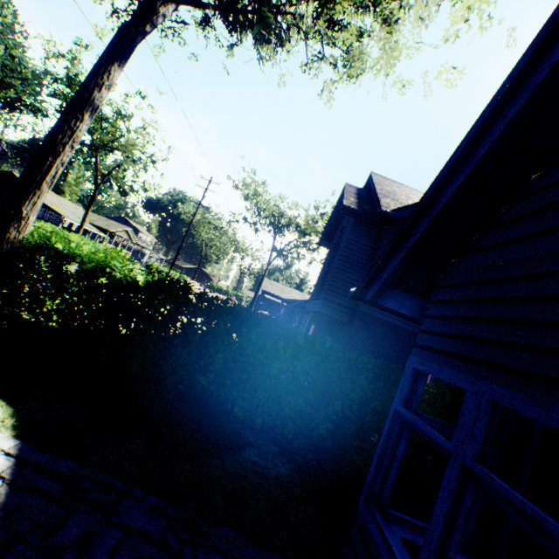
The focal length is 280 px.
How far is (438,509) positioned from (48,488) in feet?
11.6

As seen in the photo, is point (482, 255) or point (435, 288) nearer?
point (482, 255)

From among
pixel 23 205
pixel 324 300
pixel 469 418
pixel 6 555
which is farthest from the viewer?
pixel 324 300

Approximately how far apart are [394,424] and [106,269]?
6068 mm

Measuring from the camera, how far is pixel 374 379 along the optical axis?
592 cm

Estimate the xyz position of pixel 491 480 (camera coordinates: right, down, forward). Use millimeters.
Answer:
(1238, 1177, 1634)

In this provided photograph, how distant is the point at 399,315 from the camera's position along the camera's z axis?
359 cm

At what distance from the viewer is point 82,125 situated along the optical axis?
6188mm

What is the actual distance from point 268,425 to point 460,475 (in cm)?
512

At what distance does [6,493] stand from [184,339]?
3.33 meters

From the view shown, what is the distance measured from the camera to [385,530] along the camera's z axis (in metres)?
2.43

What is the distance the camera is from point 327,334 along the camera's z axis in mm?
12336

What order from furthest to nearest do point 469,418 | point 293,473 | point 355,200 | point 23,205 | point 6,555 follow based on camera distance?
point 355,200 → point 23,205 → point 293,473 → point 6,555 → point 469,418

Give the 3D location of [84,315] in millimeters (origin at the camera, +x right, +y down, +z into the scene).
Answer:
(-4060, 754, 5812)

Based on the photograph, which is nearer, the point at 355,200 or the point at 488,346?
the point at 488,346

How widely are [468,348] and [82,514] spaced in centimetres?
381

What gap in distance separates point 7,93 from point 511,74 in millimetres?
84423

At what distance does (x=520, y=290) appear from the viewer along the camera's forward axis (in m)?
1.96

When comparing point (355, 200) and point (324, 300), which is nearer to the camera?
point (324, 300)

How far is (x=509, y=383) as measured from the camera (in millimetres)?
1765

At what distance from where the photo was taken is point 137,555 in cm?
250

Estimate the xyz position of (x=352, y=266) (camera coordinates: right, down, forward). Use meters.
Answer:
(2.63, -0.46, 10.08)

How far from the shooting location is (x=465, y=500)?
70.8 inches
